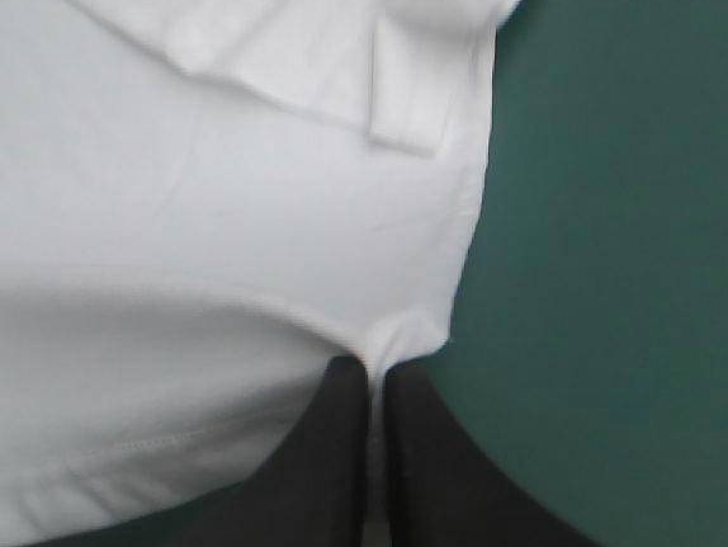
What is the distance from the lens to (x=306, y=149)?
339 millimetres

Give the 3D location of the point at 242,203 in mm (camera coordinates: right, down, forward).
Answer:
(-65, -37, 333)

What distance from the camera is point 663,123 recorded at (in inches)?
13.02

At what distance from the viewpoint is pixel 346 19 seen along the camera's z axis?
0.355m

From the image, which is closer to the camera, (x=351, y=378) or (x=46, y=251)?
(x=351, y=378)

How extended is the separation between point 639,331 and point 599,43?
0.159 metres

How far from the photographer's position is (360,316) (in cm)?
31.5

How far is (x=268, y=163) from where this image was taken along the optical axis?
0.338 m

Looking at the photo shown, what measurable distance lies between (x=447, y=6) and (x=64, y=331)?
0.883 ft

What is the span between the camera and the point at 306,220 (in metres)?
0.329

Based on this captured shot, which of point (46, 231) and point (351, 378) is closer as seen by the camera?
point (351, 378)

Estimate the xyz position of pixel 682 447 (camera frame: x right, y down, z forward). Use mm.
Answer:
(146, 79, 295)

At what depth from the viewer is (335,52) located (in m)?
0.351

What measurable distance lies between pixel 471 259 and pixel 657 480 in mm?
130

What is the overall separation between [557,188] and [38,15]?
0.317m

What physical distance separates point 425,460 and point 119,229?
28.8cm

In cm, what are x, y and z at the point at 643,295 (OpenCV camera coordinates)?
(13.8, 1.0, 31.2)

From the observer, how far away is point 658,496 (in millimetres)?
290

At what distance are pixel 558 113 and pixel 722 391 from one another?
0.521 ft

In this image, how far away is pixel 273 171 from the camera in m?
0.337
